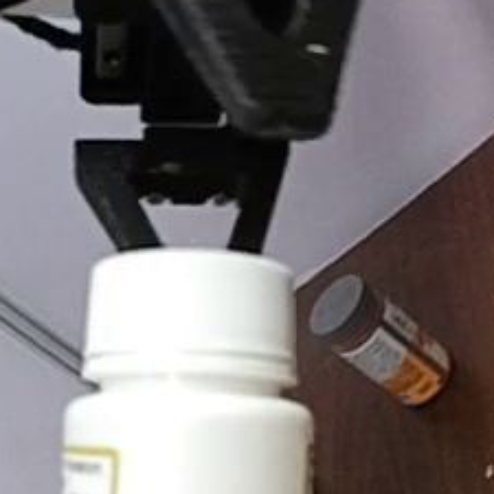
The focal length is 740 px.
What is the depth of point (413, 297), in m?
0.633
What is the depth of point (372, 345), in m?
0.500
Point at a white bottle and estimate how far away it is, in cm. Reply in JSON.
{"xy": [187, 459], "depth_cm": 8.1}
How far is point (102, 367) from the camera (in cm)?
9.1
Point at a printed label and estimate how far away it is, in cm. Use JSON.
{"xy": [91, 468], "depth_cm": 8.5}
